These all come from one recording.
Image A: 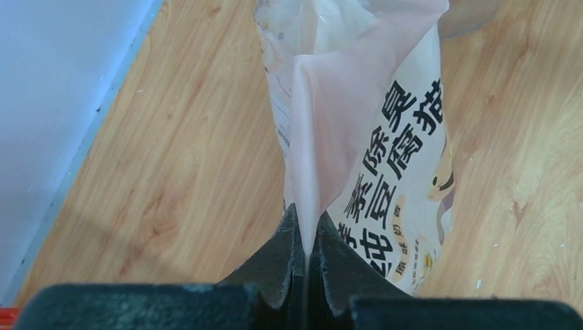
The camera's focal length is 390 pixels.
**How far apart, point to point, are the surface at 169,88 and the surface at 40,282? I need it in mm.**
296 millimetres

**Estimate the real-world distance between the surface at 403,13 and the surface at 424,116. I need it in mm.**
73 millimetres

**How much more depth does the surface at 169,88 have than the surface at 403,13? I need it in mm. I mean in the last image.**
344 millimetres

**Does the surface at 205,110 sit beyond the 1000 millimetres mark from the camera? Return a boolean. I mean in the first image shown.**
false

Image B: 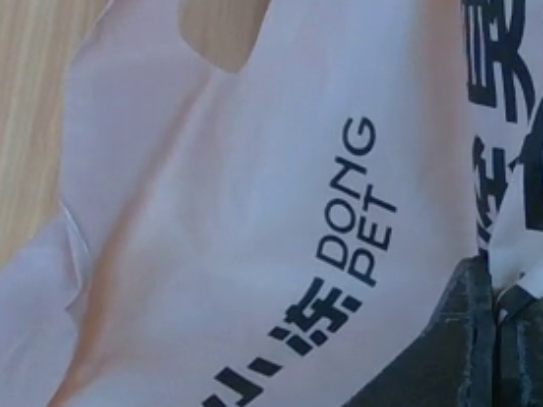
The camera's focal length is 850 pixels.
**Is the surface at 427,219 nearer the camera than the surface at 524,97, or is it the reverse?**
the surface at 524,97

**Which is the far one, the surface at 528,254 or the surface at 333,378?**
the surface at 333,378

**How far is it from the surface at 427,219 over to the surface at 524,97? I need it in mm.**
50 millimetres

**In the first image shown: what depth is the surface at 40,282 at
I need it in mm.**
505 millimetres

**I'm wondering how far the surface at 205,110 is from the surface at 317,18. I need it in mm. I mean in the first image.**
342 millimetres

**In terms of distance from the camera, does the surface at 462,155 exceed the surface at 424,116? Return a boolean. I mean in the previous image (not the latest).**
true

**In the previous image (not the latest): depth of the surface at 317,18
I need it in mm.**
157 millimetres

